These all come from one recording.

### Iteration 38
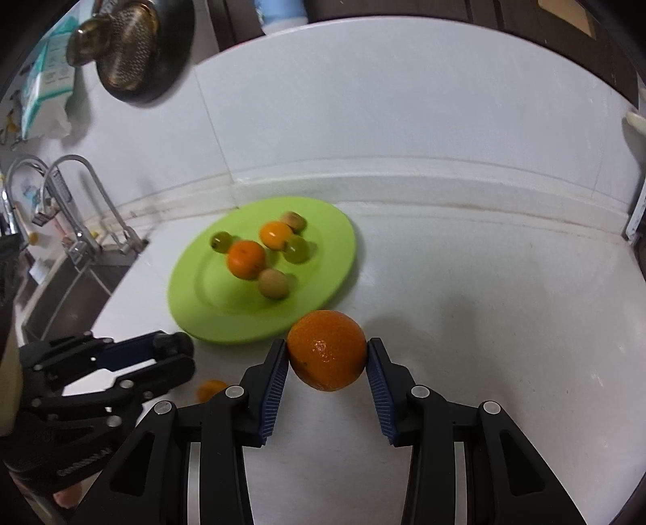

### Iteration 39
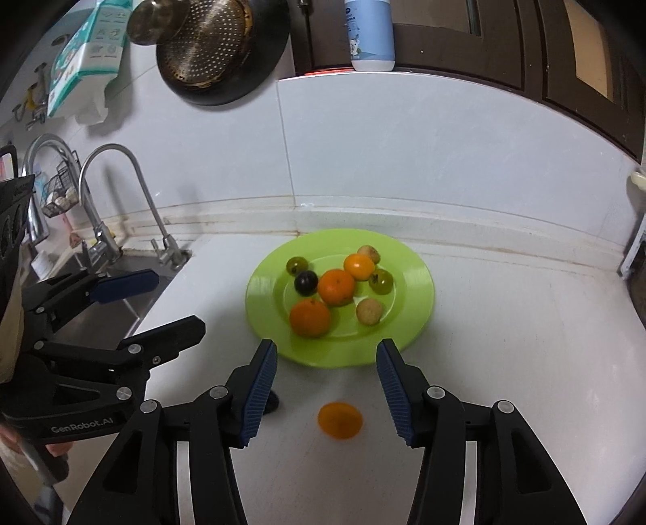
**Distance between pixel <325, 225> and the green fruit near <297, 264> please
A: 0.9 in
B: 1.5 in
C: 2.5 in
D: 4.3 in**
D: 4.3 in

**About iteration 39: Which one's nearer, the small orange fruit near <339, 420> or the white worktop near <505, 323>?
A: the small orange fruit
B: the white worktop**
A: the small orange fruit

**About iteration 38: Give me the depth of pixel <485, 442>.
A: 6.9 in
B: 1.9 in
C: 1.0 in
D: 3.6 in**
B: 1.9 in

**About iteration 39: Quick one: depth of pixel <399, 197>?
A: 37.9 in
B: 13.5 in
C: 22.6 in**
B: 13.5 in

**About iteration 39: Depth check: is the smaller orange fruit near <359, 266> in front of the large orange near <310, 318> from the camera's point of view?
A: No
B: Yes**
A: No

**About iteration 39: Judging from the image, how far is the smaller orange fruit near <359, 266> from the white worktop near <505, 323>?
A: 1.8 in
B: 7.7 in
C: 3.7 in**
B: 7.7 in

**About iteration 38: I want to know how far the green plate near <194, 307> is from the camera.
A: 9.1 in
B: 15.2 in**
A: 9.1 in

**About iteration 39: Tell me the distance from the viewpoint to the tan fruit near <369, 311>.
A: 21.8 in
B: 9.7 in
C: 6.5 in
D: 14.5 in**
B: 9.7 in

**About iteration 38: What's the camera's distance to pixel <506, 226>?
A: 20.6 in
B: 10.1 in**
B: 10.1 in

